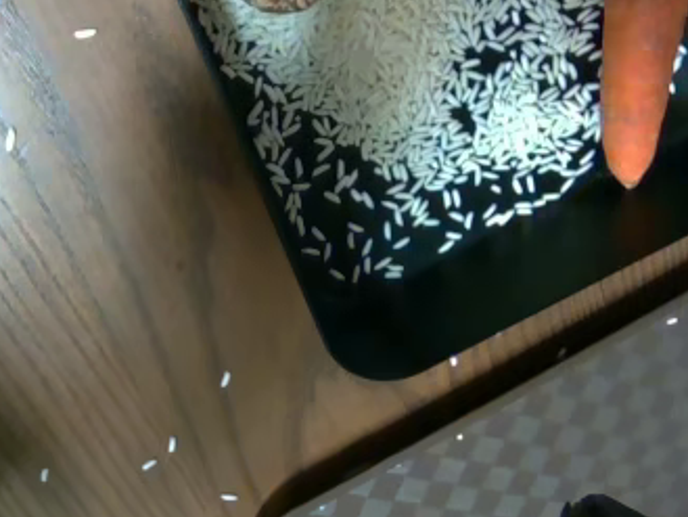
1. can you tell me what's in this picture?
a black tray with a heap of white rice and a carrot sits on a wooden surface, with some loose grains scattered around and a grey checkered surface in the corner.
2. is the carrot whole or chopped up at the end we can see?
the visible end of the carrot is uncut, with its pointed tip still on.
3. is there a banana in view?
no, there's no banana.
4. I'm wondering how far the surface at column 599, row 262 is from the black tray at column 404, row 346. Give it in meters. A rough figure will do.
Approx. 0.07 m
